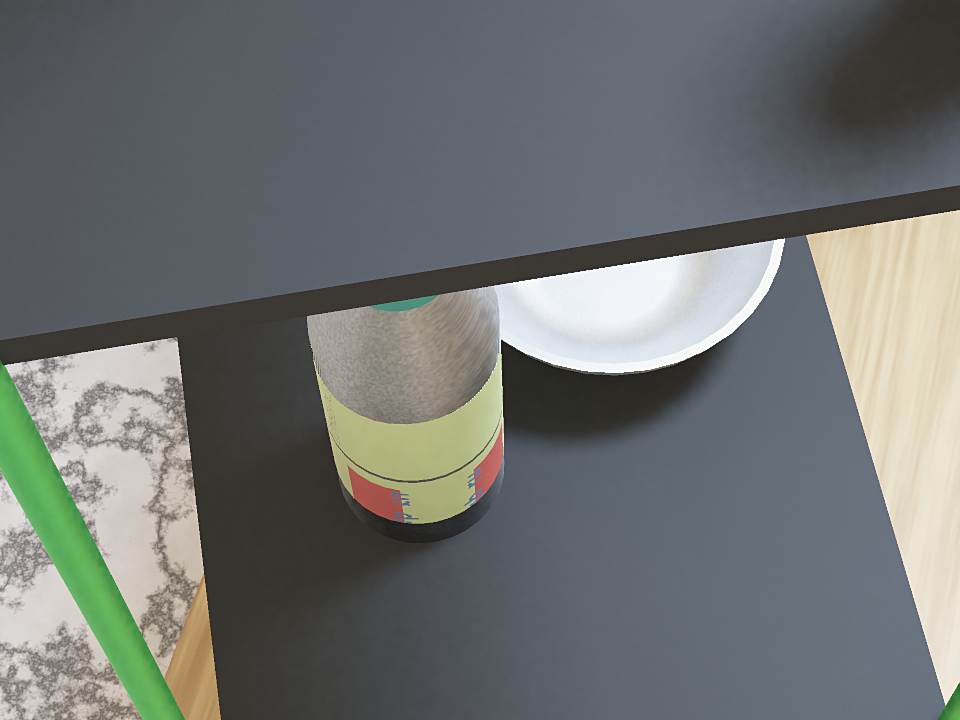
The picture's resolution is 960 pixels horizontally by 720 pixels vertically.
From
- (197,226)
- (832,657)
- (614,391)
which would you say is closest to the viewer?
(197,226)

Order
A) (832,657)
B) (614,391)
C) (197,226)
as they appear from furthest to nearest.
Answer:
1. (614,391)
2. (832,657)
3. (197,226)

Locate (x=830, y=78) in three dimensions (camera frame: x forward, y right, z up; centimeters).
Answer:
(30.4, 5.4, 4.4)

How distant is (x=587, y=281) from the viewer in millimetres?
626

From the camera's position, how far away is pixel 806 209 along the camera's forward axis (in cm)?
29.3

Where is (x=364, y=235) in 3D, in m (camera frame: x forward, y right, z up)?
(0.293, -0.017, 0.019)

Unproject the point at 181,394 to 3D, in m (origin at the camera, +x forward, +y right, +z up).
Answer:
(1.960, -0.298, -0.034)

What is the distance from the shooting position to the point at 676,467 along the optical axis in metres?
0.599

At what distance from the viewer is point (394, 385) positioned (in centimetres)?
50.3

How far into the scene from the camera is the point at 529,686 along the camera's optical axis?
22.33 inches

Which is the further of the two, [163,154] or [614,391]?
[614,391]

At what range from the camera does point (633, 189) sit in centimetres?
29.5

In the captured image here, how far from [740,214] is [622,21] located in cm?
4.0

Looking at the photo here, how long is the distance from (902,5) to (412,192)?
8.4 centimetres

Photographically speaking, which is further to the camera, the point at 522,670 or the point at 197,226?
the point at 522,670

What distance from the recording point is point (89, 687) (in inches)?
71.58

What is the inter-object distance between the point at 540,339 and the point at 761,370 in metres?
0.070

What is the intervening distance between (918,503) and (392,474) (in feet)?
1.445

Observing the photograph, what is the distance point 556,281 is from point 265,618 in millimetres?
142

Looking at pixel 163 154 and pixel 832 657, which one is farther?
pixel 832 657

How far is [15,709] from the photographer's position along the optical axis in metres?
1.810

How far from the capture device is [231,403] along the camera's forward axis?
24.13 inches

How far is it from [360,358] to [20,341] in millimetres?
217
